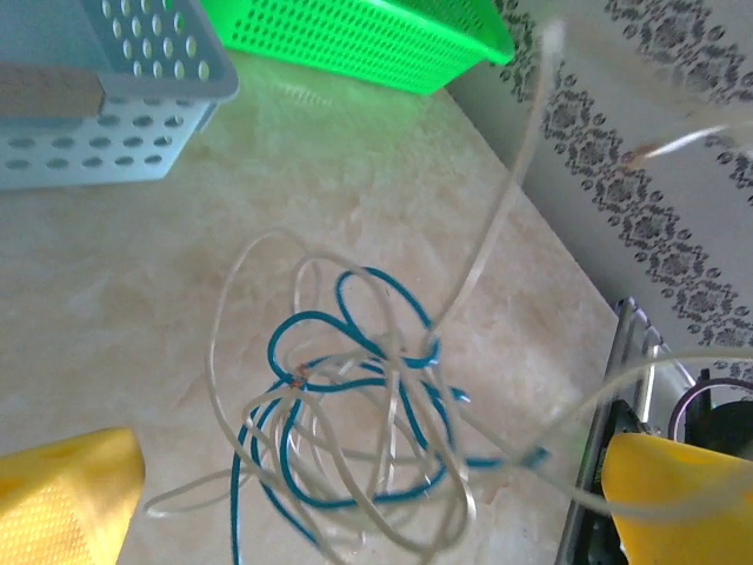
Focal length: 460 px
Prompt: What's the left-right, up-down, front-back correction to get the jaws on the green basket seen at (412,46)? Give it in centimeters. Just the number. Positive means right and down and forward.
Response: 3.4, -8.4, 38.4

